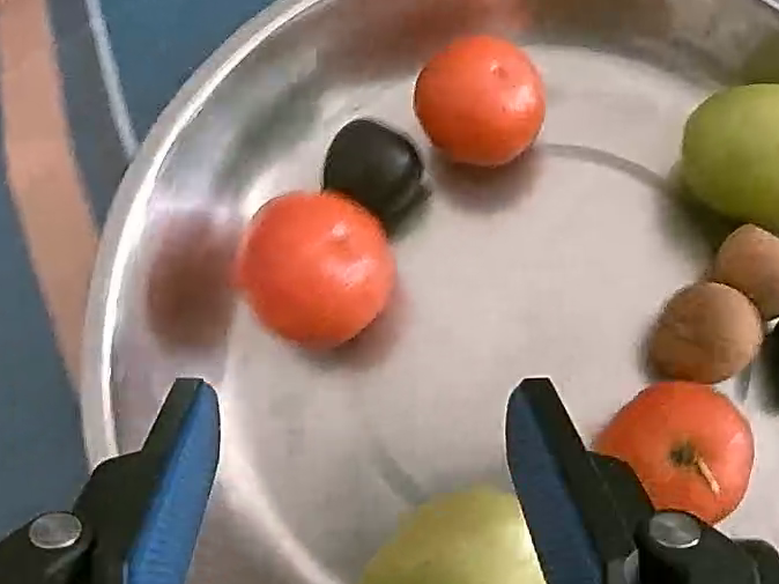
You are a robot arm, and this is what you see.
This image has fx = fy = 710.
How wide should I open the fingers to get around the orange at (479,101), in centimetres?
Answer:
3.6
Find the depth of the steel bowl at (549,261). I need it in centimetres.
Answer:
19.3
